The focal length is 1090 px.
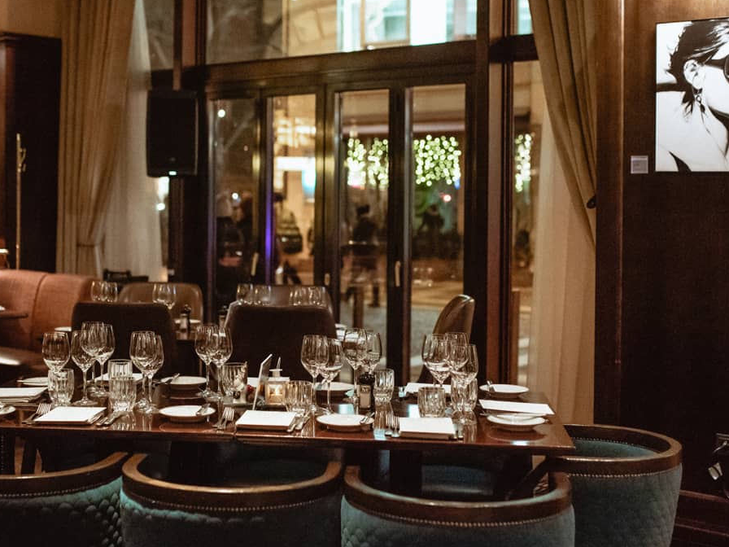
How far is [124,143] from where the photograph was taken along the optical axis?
8.67 meters

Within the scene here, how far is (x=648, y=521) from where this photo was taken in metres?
3.27

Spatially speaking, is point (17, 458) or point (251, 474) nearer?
point (251, 474)

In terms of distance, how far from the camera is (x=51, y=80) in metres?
8.74

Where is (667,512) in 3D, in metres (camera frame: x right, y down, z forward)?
(0.90, 0.71, 3.32)

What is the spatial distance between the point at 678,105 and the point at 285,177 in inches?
142

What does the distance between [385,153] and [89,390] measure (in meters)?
3.87

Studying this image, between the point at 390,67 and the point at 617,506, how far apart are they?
14.5 feet

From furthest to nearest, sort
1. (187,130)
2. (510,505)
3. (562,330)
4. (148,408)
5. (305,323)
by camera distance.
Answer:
(187,130) > (562,330) > (305,323) > (148,408) > (510,505)

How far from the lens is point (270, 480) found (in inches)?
153

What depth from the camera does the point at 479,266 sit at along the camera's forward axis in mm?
6311

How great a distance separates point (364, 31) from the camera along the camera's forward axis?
7.37m

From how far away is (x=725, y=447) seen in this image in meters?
4.64

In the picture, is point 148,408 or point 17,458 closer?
point 148,408

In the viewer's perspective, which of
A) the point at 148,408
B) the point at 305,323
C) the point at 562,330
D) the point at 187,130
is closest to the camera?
the point at 148,408

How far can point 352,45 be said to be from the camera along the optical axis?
741cm

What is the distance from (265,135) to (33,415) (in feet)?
15.6

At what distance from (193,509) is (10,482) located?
531mm

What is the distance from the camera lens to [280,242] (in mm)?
7896

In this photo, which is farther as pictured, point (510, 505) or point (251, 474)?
point (251, 474)

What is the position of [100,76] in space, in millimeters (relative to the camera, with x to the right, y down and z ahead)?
(-2068, -1541, 8457)

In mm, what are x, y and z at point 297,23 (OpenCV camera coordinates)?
(-477, -1770, 7741)

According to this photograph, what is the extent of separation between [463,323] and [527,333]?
198 cm
